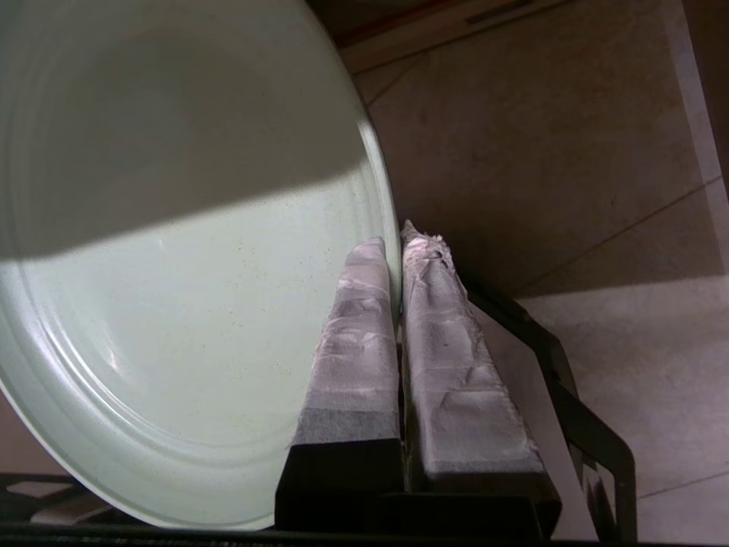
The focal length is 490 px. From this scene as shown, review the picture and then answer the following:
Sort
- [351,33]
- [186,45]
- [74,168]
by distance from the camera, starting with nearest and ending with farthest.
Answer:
1. [186,45]
2. [74,168]
3. [351,33]

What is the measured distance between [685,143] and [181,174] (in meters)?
0.593

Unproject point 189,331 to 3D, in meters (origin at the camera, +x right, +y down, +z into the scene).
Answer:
(-0.074, 0.025, 0.206)

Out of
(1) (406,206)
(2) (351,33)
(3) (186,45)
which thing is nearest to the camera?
(3) (186,45)

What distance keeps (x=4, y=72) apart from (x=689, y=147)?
64.6cm

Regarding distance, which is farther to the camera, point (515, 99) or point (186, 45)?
point (515, 99)

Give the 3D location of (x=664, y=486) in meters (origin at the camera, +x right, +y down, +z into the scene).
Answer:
(0.418, 0.297, 0.684)

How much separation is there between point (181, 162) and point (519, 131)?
1.780ft

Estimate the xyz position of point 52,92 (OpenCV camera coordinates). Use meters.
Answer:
(-0.125, -0.073, 0.193)

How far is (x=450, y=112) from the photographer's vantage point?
67.1cm

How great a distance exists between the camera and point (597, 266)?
2.103 feet

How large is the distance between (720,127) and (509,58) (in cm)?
25.1

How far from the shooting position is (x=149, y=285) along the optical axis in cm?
21.0

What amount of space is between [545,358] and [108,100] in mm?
422

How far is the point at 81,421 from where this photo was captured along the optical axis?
0.668 ft

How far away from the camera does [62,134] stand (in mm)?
200

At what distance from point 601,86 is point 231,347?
57.8 cm

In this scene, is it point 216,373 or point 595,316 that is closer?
point 216,373

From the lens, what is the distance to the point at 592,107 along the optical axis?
1.967ft

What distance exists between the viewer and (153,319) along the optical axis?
0.689ft

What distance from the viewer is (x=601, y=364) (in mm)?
673

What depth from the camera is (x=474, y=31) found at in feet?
2.056

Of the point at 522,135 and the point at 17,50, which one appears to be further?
the point at 522,135
